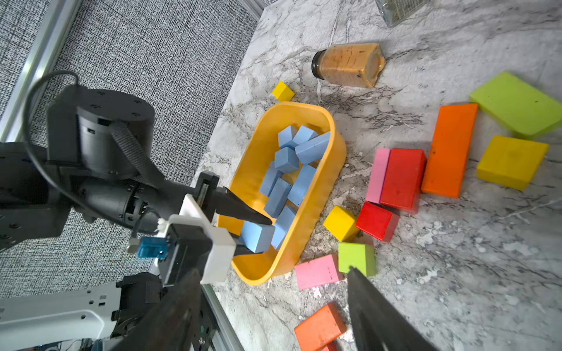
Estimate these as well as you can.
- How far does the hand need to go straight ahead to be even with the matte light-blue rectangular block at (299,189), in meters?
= 0.201
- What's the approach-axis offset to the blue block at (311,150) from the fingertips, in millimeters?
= 212
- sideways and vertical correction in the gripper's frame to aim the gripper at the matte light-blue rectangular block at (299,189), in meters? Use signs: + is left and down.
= -0.038, 0.074
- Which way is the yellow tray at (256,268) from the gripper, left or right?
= left
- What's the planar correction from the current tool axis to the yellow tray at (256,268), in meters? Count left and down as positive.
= 0.028, 0.168
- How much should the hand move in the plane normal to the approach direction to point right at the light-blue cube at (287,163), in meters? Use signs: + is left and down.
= -0.021, 0.049
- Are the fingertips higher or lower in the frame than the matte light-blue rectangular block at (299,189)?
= lower
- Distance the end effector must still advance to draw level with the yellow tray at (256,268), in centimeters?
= 14.0
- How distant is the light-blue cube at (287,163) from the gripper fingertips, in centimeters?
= 24.0
